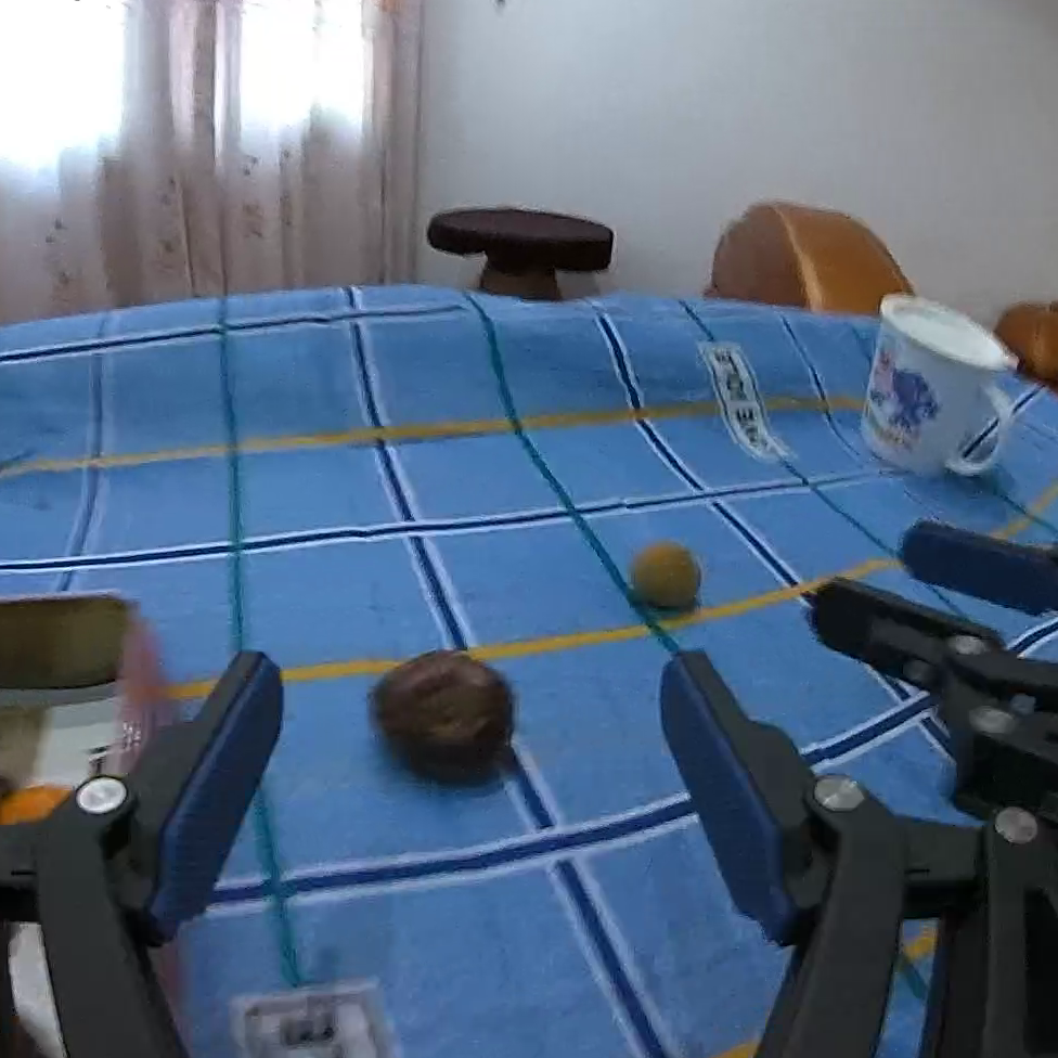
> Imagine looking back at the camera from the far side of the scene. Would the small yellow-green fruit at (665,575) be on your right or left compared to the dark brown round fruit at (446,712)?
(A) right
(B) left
B
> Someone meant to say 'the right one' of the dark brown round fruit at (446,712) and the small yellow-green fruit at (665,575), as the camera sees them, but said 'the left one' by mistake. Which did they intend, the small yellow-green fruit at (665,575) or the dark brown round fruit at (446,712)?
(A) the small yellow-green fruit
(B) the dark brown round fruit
A
